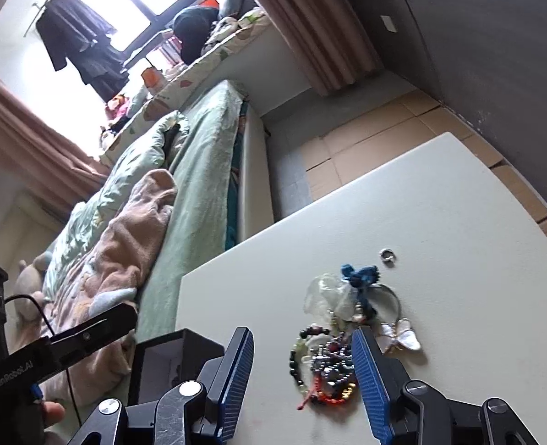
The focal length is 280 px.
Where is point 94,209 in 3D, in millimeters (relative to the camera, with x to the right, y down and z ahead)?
(-810, -87, 1090)

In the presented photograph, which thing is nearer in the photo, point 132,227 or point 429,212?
point 429,212

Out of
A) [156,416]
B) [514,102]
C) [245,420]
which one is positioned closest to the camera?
[156,416]

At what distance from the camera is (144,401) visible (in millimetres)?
259

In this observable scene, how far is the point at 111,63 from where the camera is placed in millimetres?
1745

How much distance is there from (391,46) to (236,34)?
0.844 meters

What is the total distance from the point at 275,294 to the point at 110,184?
3.103 ft

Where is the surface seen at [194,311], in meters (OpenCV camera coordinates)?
(-0.112, 0.119, 0.365)

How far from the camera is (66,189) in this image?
1.797 metres

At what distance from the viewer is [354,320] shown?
0.204 meters

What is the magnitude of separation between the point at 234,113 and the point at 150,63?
0.939 m

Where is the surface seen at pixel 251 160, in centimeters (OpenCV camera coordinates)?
(-8.7, -23.7, 106.7)

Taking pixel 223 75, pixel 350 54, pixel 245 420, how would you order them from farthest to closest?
pixel 223 75
pixel 350 54
pixel 245 420

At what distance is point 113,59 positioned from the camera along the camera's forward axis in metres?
1.755

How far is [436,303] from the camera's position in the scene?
0.189m

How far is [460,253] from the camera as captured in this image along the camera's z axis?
0.652ft

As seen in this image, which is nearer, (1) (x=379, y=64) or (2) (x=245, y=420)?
(2) (x=245, y=420)

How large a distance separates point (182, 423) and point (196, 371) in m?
0.214

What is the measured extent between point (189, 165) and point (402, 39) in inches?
40.58

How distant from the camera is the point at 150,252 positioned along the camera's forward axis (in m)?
0.535

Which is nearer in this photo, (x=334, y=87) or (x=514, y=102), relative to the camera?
(x=514, y=102)

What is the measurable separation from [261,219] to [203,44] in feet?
4.941

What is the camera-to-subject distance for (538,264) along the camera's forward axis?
144mm
